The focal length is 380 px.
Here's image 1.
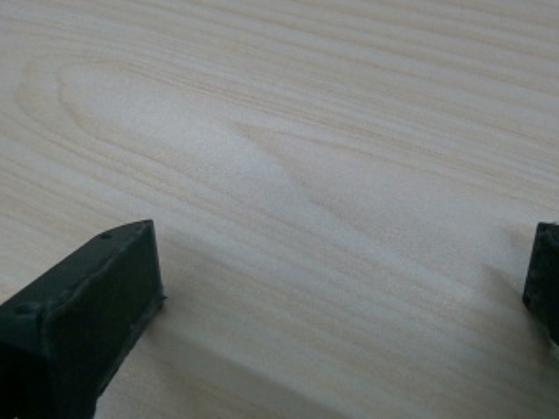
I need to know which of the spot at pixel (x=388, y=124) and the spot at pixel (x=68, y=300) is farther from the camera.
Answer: The spot at pixel (x=388, y=124)
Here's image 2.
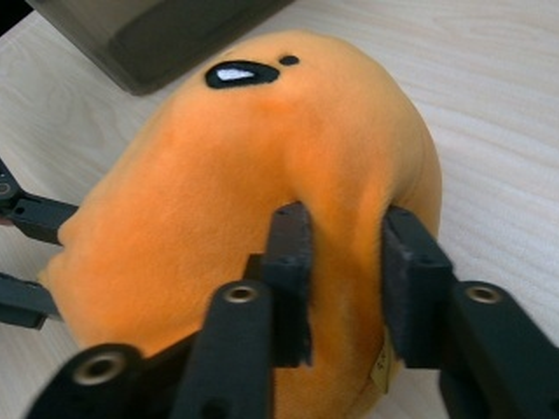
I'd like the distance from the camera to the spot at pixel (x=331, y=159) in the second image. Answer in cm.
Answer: 8.9 cm
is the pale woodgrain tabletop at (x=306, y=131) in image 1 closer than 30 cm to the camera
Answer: Yes
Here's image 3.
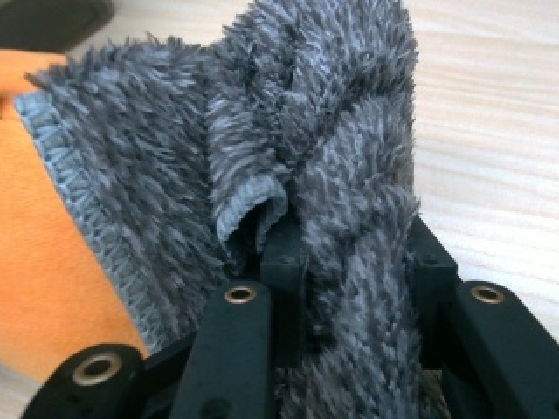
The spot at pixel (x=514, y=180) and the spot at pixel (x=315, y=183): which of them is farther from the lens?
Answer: The spot at pixel (x=514, y=180)
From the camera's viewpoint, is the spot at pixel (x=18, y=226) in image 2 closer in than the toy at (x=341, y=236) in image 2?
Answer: No
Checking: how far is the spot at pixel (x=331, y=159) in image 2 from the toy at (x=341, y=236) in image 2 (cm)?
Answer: 1.9 cm
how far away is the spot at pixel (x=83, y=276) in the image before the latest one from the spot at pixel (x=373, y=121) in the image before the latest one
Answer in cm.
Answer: 8.1 cm
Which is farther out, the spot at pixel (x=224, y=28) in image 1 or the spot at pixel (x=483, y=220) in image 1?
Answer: The spot at pixel (x=224, y=28) in image 1
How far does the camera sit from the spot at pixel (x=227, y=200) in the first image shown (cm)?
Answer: 11.2 cm
